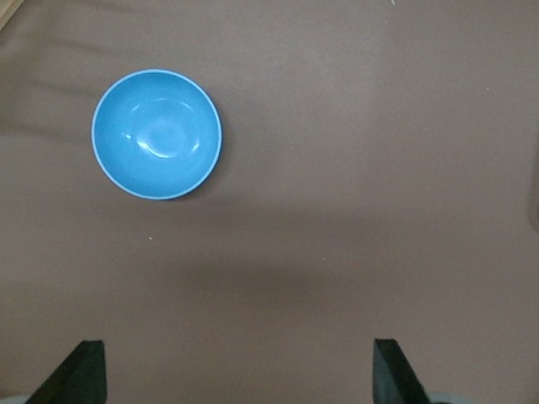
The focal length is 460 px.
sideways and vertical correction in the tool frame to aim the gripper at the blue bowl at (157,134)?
Left 11.6 centimeters, up 8.0 centimeters
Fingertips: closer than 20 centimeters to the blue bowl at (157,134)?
No
